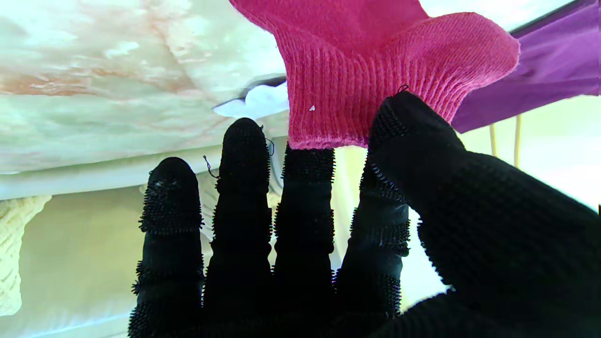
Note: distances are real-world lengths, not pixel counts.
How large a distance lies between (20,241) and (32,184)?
0.087m

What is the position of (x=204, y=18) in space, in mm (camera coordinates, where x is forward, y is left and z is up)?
(129, 46, 78)

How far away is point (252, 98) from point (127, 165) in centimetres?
31.8

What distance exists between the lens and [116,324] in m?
0.357

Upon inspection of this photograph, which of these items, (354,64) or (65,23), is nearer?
(354,64)

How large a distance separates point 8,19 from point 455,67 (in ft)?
0.605

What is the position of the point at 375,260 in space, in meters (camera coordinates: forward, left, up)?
(0.094, -0.029, -0.032)

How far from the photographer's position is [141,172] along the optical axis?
43.1 cm

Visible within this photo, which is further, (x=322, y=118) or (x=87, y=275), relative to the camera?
(x=87, y=275)

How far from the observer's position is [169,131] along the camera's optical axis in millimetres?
316

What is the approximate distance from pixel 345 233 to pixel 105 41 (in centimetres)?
43.0

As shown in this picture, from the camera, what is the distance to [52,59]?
0.141 m

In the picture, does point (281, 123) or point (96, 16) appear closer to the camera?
point (96, 16)

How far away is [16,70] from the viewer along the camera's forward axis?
5.70 inches

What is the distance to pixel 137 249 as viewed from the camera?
38.9 cm

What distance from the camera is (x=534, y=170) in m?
0.540

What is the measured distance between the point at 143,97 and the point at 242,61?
0.095 meters

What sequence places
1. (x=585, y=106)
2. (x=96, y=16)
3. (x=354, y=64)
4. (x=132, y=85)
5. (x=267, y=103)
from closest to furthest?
(x=354, y=64), (x=96, y=16), (x=132, y=85), (x=267, y=103), (x=585, y=106)

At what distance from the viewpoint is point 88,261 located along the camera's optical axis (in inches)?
14.74

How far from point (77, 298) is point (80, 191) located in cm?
16.4

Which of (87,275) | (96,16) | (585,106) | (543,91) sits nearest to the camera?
(96,16)

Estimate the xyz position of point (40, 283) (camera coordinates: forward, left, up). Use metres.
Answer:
(0.362, 0.369, -0.160)

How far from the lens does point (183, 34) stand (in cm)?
13.9
